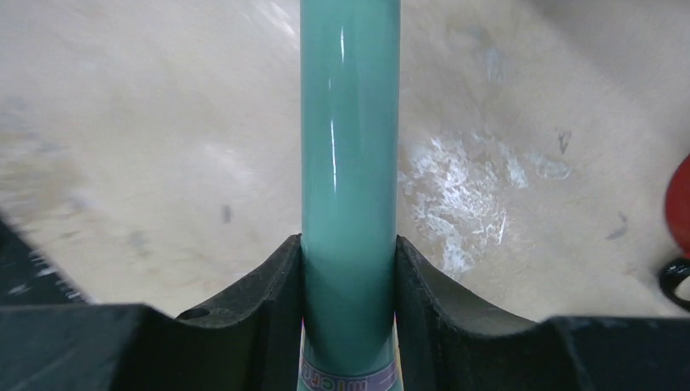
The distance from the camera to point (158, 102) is 10 inches.
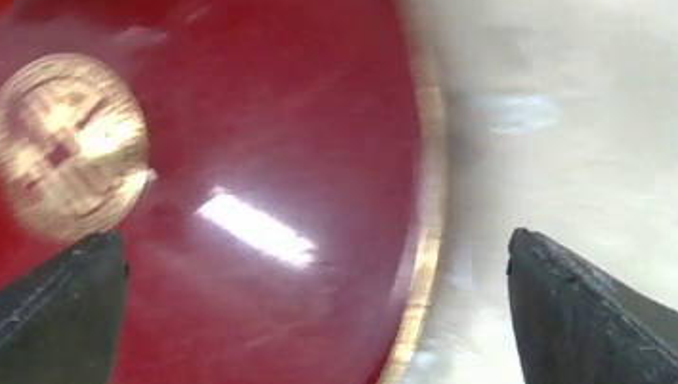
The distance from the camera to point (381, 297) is 11 inches.
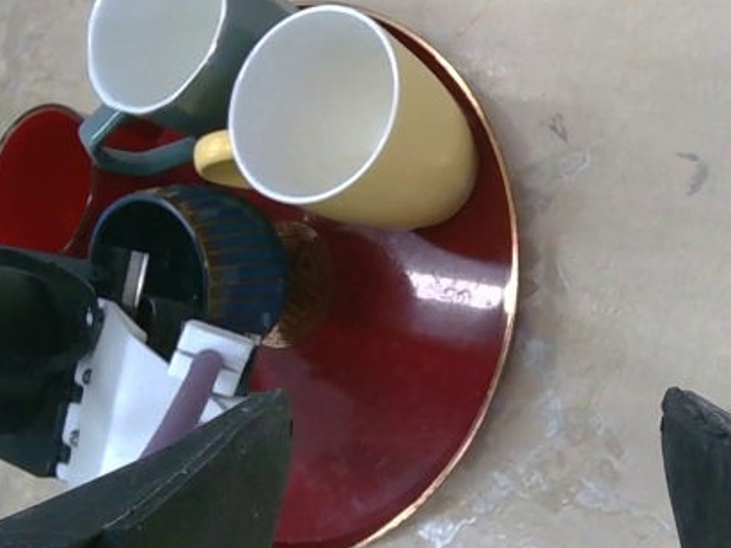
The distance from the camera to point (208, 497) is 4 inches.
